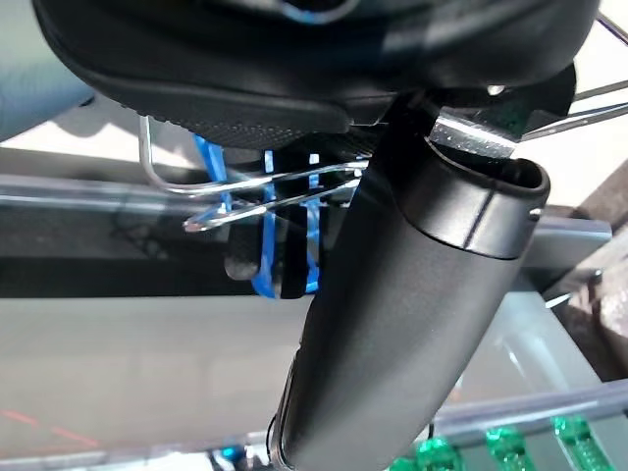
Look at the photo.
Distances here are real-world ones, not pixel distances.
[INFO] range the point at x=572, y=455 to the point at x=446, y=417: 0.30 m
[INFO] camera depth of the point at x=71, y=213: 0.57 m
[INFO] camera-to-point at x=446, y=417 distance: 0.49 m
